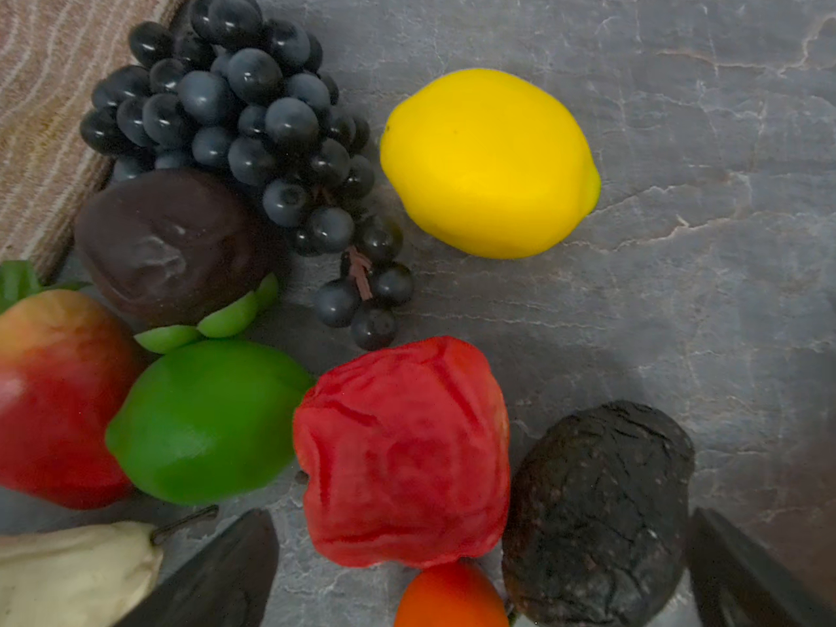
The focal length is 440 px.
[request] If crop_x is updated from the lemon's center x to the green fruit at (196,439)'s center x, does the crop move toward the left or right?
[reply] left
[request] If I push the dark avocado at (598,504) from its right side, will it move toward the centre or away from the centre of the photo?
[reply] toward the centre
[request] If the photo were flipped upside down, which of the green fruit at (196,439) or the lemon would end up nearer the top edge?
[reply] the green fruit
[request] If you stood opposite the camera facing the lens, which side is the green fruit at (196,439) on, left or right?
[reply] right
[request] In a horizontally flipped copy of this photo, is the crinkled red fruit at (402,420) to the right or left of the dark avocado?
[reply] right
